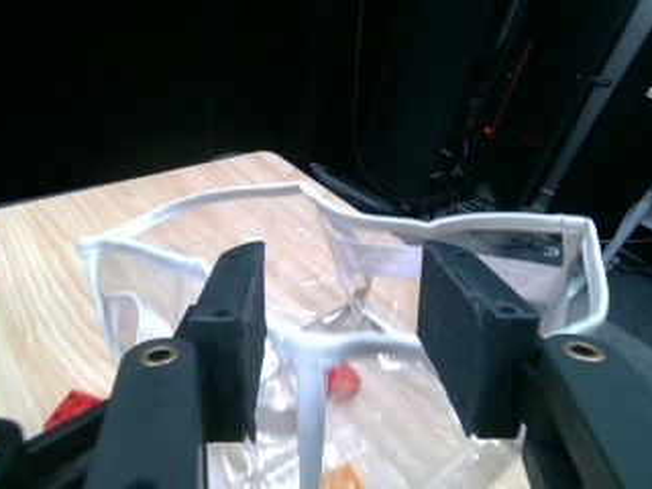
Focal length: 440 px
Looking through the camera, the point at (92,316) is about 386 mm away.
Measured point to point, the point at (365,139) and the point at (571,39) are 788 mm apart.
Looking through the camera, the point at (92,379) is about 338 mm away.
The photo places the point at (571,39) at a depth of 1574 mm.
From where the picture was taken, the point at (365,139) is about 1793 mm away.
